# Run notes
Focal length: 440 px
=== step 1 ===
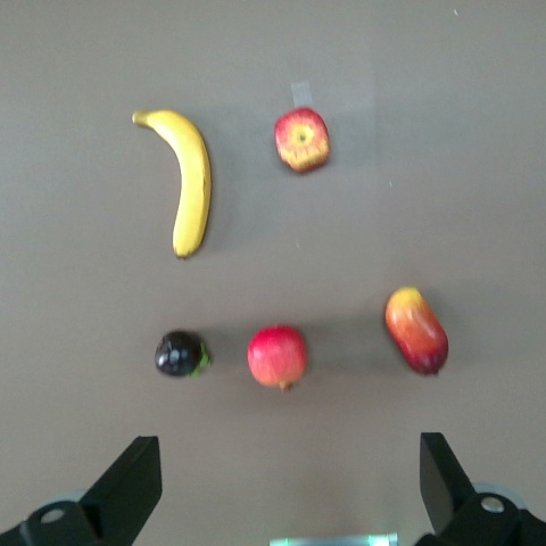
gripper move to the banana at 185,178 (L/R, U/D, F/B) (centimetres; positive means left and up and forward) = [16, 15, 39]
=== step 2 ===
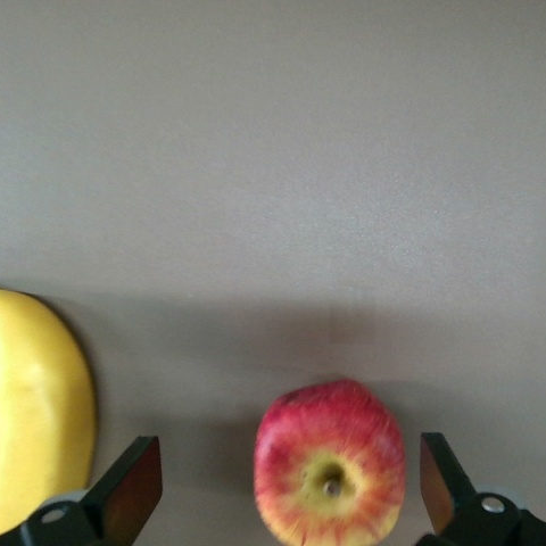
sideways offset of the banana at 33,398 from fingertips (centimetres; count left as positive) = 13
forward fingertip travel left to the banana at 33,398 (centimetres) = 5
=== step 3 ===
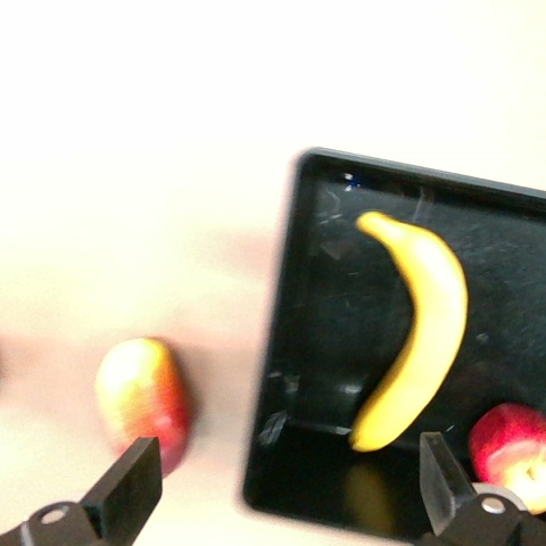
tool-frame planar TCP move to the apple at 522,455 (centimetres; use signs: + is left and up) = [-16, -9]
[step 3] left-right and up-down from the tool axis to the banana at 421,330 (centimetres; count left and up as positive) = [-8, 1]
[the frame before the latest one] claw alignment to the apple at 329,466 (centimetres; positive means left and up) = [-1, -2]
